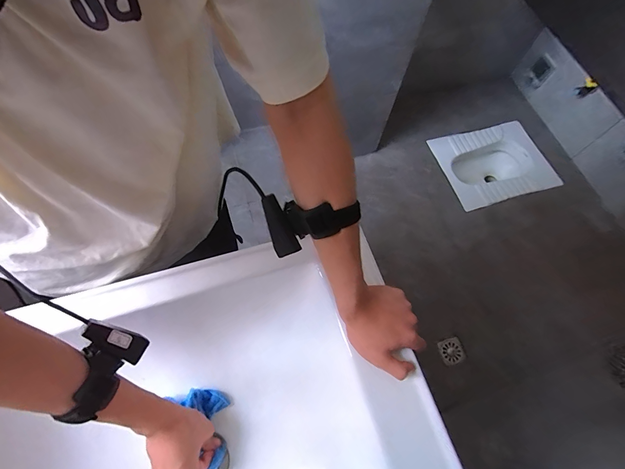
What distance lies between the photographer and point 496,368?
1.078 m

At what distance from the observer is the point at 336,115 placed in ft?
0.942

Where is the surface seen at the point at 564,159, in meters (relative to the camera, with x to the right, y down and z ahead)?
(1.032, -0.306, 1.342)

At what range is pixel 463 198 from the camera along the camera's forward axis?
1.370 meters

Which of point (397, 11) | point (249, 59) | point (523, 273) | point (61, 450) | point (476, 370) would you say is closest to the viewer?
point (249, 59)

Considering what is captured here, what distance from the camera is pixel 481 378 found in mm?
1064

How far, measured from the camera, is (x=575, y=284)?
1.298 metres

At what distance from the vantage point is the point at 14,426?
393mm

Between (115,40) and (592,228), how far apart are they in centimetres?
169.1

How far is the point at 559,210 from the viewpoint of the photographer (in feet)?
4.365

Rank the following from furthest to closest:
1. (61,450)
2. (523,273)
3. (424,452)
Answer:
1. (523,273)
2. (61,450)
3. (424,452)

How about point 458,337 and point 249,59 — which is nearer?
point 249,59

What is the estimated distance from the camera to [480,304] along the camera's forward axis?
1273mm

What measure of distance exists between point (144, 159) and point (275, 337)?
0.992 ft

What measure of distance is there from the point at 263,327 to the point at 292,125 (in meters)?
0.322

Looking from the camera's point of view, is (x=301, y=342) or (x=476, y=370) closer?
(x=301, y=342)

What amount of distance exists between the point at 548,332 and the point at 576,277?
1.077ft

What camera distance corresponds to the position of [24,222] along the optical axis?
14.63 inches

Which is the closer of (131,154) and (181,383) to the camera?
(131,154)

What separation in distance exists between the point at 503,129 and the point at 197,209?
4.746ft

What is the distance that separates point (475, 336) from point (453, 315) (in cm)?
10.3

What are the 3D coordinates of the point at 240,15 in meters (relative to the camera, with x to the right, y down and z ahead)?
(-0.051, -0.154, 0.231)

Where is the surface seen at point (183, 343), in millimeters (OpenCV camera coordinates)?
(-201, 169, 509)
